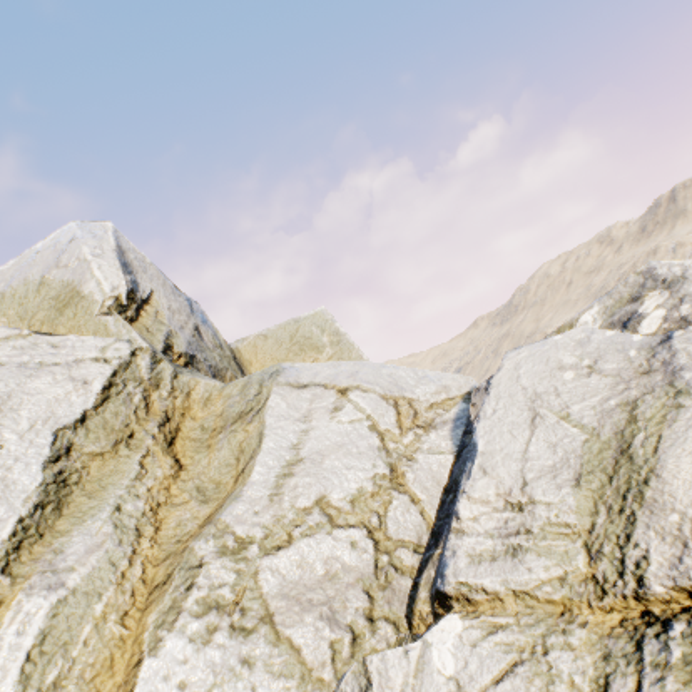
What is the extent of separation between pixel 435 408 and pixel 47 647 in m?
6.06

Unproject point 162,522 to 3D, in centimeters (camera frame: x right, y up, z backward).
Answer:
(-249, -242, -703)

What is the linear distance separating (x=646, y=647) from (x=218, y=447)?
20.4ft

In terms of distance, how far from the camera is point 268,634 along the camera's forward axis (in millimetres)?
5524

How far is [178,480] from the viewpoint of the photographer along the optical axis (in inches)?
306

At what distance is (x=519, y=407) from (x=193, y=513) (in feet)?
14.9

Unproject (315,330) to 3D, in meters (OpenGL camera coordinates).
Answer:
(-0.85, 0.33, -14.75)

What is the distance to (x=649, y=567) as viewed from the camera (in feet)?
12.4

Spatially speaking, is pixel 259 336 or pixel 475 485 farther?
pixel 259 336

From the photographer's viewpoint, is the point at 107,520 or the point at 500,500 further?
the point at 107,520

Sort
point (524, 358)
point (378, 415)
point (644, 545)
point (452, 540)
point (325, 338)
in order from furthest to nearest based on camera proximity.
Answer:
point (325, 338) > point (378, 415) > point (524, 358) > point (452, 540) > point (644, 545)

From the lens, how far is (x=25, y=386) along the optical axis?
7524 millimetres

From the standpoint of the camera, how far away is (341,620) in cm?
579

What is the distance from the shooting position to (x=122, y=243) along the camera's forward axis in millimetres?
10925

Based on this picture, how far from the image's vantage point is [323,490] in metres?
6.98

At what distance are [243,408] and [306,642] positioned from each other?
3.91m

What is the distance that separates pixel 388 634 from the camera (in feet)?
18.9

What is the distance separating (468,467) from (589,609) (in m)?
1.79

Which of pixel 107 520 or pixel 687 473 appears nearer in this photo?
pixel 687 473

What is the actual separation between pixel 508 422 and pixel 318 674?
11.1ft

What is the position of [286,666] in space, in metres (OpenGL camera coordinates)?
(-0.63, -3.42, -5.30)

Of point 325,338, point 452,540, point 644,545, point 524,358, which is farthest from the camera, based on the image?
point 325,338

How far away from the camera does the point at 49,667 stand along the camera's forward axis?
4907 mm
